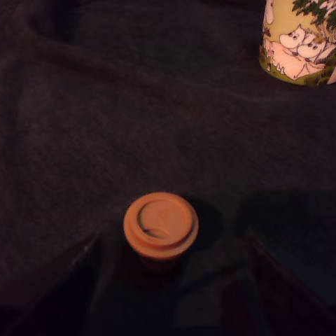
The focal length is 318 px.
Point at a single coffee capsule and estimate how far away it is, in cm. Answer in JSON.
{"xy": [159, 227], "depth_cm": 12.0}
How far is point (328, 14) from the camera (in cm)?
21.0
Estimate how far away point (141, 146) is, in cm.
20.6
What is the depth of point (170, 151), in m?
0.20
